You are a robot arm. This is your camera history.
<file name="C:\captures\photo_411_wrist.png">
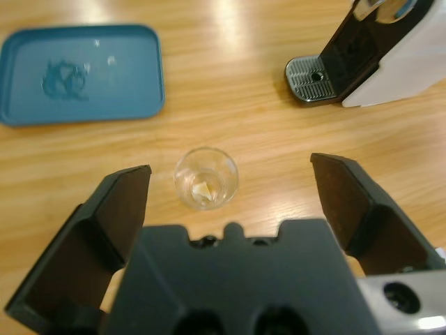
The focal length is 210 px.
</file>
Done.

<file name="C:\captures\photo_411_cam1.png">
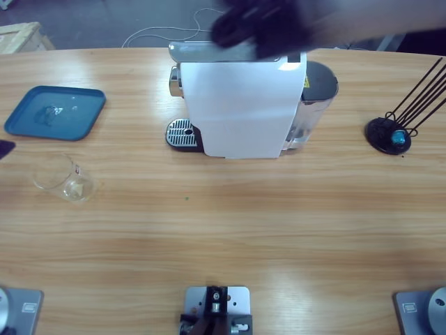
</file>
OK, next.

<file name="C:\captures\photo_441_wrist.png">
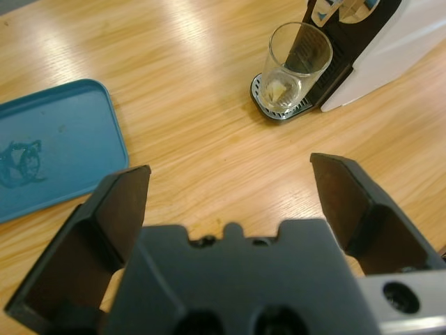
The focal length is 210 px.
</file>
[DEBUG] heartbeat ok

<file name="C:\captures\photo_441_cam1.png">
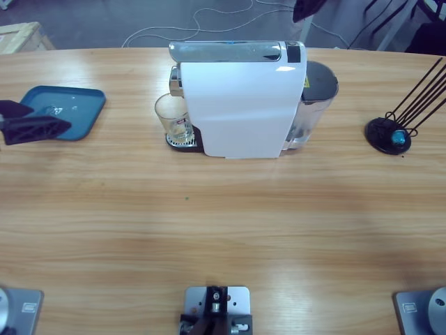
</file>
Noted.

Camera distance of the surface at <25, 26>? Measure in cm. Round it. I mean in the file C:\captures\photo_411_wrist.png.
32
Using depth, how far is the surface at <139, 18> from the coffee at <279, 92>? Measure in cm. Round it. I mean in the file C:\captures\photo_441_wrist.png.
29
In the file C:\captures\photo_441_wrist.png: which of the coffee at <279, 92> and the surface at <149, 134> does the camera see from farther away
surface at <149, 134>
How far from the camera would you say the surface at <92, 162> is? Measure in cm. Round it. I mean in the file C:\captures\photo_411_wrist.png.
29
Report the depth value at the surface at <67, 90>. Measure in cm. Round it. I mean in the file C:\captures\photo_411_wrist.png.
31
